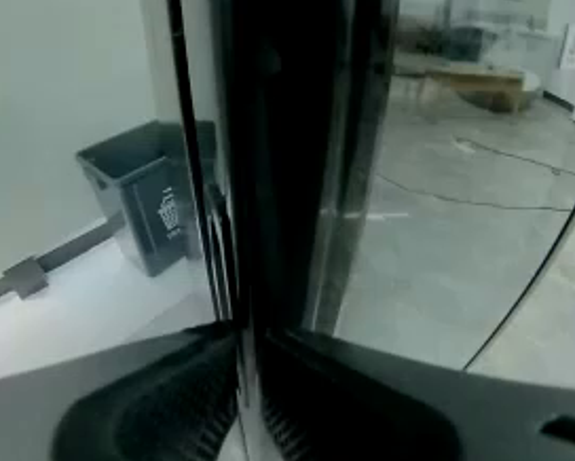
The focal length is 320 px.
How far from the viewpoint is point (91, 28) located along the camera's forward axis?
17.17 inches

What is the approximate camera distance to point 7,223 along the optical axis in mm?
503

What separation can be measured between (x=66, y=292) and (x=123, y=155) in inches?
13.50

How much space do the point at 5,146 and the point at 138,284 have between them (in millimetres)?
394

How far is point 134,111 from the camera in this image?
1.989 ft

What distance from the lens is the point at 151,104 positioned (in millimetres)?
630

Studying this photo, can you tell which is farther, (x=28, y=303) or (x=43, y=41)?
(x=28, y=303)

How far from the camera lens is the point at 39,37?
373mm

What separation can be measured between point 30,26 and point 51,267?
54.6 centimetres

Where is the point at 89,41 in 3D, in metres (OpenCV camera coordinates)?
(-0.360, -0.341, 0.447)

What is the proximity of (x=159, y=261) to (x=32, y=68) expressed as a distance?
0.455 m

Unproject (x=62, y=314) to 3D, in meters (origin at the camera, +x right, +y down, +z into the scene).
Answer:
(-0.475, 0.197, 0.587)

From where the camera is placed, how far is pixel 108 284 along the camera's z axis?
2.143 feet

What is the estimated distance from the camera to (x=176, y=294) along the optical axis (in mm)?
648

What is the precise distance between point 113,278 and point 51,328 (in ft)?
0.572

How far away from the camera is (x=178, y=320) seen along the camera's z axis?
2.008 feet

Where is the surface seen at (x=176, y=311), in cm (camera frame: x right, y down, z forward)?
(-22.2, 17.1, 62.5)

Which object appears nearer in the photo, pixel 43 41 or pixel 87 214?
pixel 43 41

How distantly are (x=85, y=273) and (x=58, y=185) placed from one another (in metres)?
0.225

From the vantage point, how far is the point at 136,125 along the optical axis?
630 millimetres
